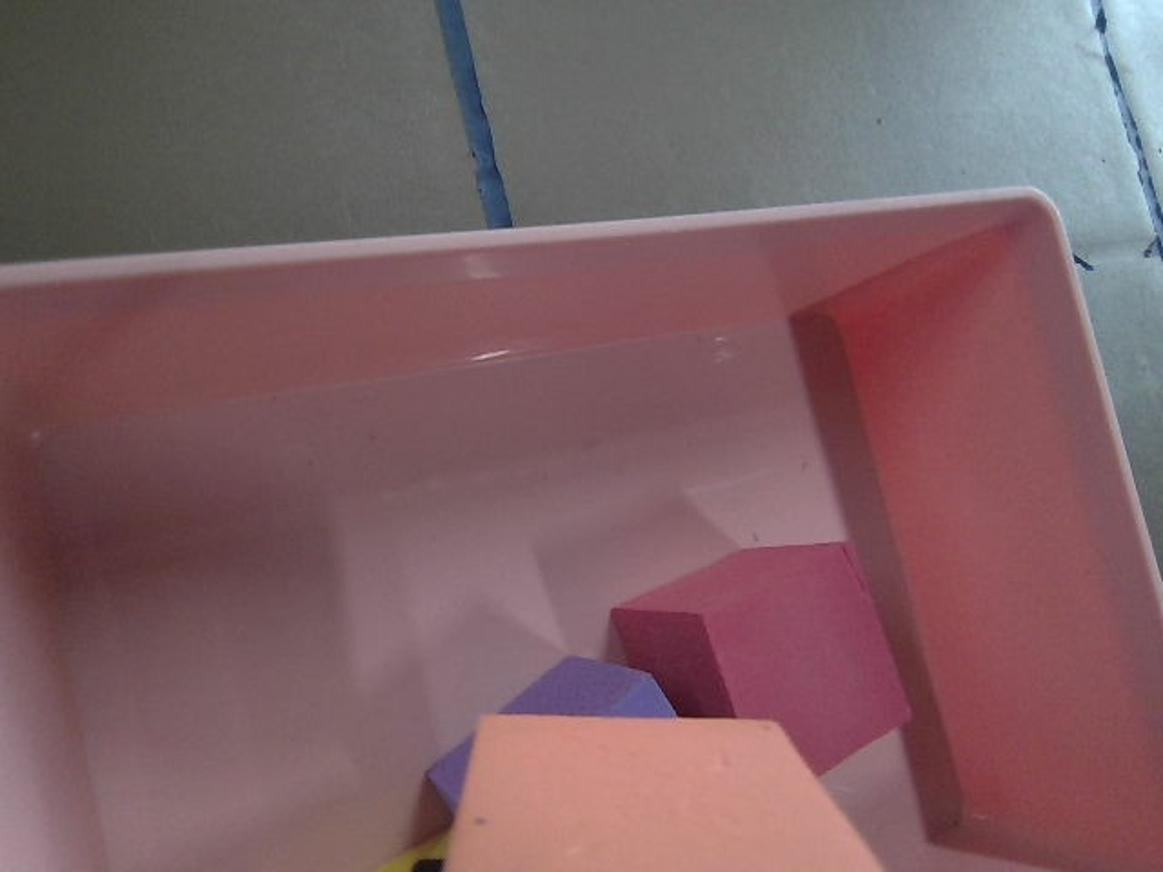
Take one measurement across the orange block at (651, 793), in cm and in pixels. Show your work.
Actual span ≈ 5.0 cm
Edges: (466, 793), (824, 793)
Span in pixels = 824 − 466 = 358 px
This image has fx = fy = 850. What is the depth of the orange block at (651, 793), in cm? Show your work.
Depth = focal length × actual span / span in pixels = 850 × 5.0 / 358 = 11.9 cm
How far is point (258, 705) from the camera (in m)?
0.25
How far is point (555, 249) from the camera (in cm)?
20.7
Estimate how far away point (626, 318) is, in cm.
29.1
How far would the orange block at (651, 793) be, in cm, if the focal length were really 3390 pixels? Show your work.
Depth = focal length × actual span / span in pixels = 3390 × 5.0 / 358 = 47.3 cm
